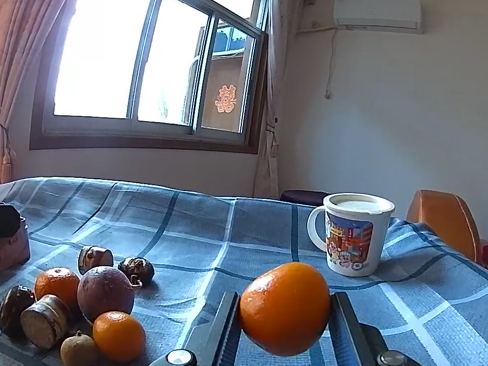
In this image, the depth of the orange at (286,305) is roughly 0.102m.
A straight line from the picture mug at (356,219) to the purple fruit at (104,288) would be 0.289m long.
Measured across, the orange at (286,305) comes to 0.036m.
From the camera's viewpoint, the closer of the purple fruit and the picture mug is the purple fruit.
